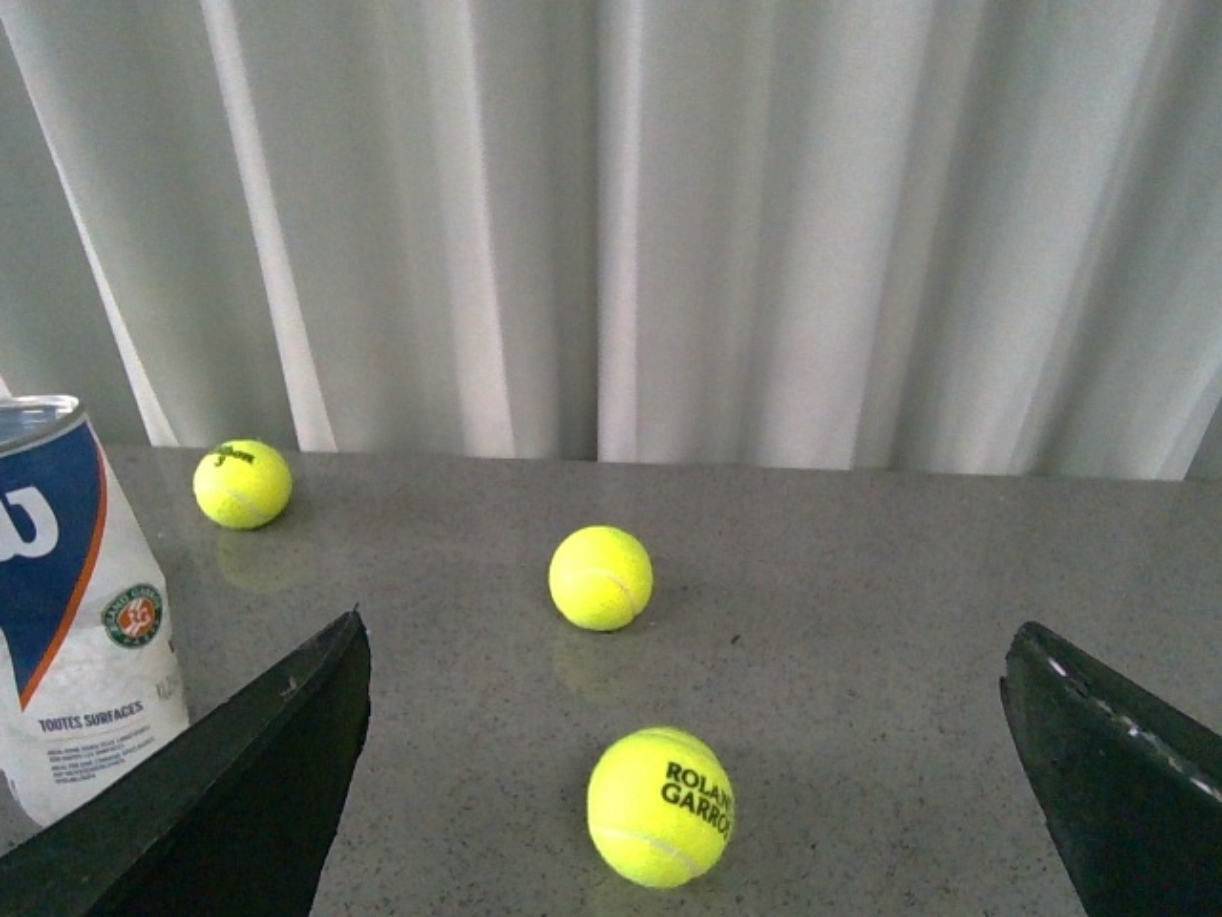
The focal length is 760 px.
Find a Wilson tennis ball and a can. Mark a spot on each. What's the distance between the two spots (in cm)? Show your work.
Wilson tennis ball: at (243, 478), depth ≈ 57.6 cm
Can: at (90, 682), depth ≈ 32.1 cm
Gap across the image ≈ 10.2 cm
Depth gap = 57.6 - 32.1 = 25.5 cm
Straight-line distance = sqrt(gap across the image^2 + depth gap^2) = sqrt(10.2^2 + 25.5^2) = 27.5 cm
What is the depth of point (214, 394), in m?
0.72
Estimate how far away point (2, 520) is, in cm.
27.3
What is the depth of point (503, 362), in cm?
65.7
